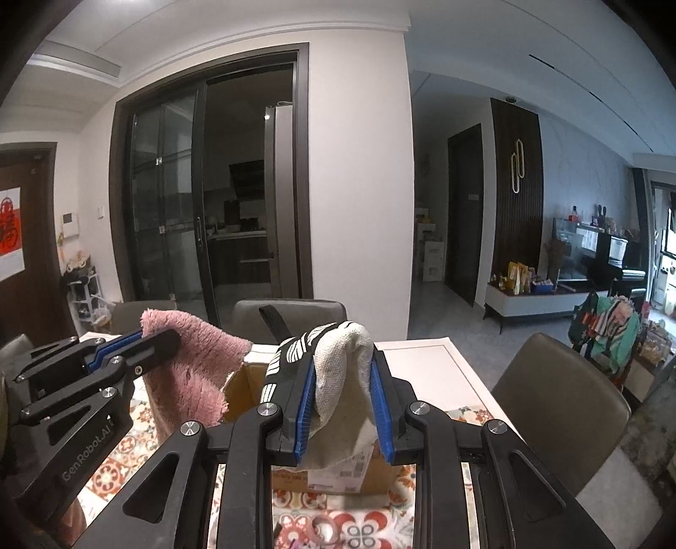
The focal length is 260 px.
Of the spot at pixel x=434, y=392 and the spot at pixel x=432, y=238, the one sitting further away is the spot at pixel x=432, y=238.
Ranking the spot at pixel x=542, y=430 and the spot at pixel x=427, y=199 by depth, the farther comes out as the spot at pixel x=427, y=199.
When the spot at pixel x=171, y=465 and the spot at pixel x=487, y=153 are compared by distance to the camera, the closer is the spot at pixel x=171, y=465.
